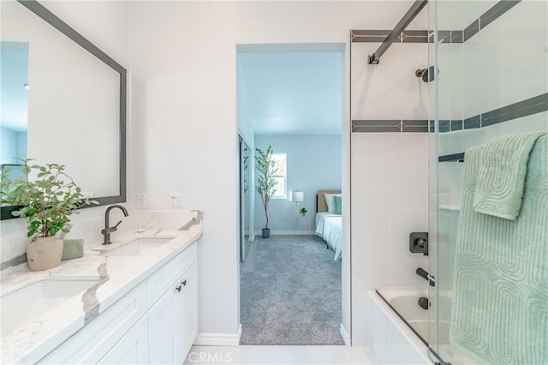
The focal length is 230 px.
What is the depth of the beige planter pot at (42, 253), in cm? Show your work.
Opposite edges: (26, 252), (62, 252)
Real size ~ 16.0 cm
Apparent size = 62 - 26 = 36 px
Depth = focal length * real size / apparent size = 230 * 16.0 / 36 = 102.2 cm
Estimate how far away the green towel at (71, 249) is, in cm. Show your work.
Opposite edges: (62, 249), (83, 249)
Real size ~ 10.7 cm
Apparent size = 83 - 62 = 21 px
Depth = focal length * real size / apparent size = 230 * 10.7 / 21 = 117.2 cm
